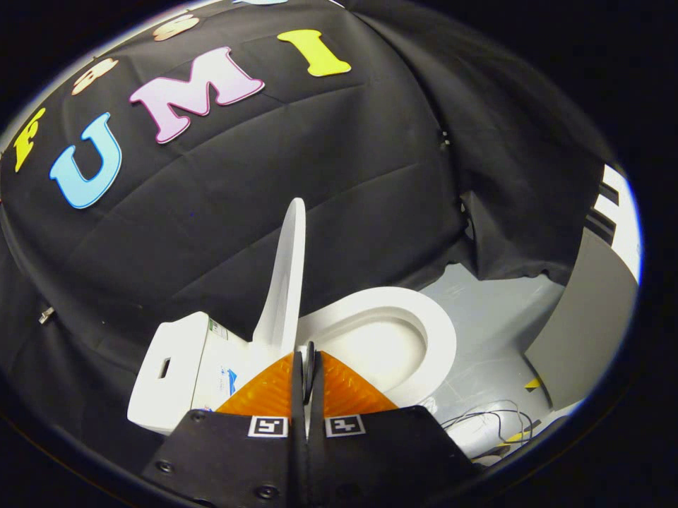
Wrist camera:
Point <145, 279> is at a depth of 22.4 inches.
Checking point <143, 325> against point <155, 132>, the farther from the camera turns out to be point <143, 325>.
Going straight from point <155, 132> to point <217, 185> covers 11.6 inches.
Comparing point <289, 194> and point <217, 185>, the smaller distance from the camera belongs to point <217, 185>.
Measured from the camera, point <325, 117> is 23.0 inches away.
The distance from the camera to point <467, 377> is 24.7 inches.
